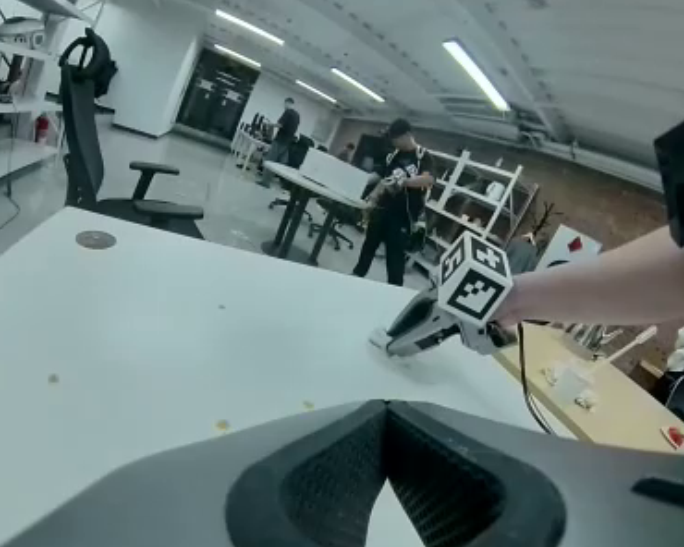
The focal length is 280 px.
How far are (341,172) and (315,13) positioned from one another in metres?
3.123

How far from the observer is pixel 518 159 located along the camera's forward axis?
11.774 ft

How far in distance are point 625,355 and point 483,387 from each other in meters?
3.415

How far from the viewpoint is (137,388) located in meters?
0.201

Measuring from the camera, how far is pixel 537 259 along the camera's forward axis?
2908 mm

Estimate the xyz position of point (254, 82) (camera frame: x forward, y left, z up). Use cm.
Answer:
(523.3, 197.4, 405.2)

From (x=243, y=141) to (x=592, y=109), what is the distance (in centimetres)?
598.8

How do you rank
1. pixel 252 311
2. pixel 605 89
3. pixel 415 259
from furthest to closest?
pixel 415 259 → pixel 605 89 → pixel 252 311

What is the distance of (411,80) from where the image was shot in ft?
13.304

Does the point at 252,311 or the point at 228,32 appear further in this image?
the point at 228,32

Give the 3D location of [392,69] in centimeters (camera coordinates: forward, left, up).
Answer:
(398.4, -76.7, 342.7)

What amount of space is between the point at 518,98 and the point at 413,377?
13.609ft

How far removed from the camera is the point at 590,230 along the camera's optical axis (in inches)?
104.48

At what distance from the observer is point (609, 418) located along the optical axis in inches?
17.62

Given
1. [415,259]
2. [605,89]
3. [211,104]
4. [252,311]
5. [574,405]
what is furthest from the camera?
[211,104]

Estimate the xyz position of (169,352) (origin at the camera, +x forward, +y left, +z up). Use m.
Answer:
(0.250, 0.168, -0.076)

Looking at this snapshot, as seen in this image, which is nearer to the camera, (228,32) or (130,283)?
(130,283)

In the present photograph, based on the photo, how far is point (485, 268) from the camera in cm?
28.1

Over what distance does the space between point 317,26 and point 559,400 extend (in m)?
5.254

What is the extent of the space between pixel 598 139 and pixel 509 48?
71.43 inches

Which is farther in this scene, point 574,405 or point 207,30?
point 207,30

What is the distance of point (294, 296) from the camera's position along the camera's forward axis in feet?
1.481

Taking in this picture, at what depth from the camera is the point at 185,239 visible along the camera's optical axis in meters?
0.462
